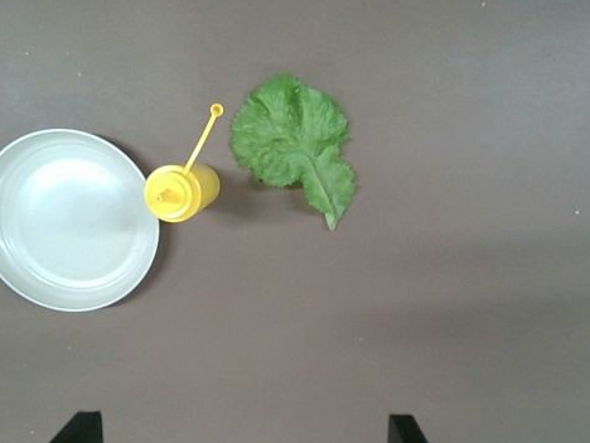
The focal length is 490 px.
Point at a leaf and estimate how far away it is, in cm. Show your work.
Pixel: (288, 129)
Endpoints: (245, 103), (354, 179)
Apparent size = √((354 - 245)² + (179 - 103)²) = 133 px
Real size ≈ 14.2 cm
Distance from the camera = focal length · real size / apparent size = 490 · 14.2 / 133 = 52.3 cm
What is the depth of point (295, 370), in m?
0.581
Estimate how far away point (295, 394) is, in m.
0.586
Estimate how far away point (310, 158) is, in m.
0.519
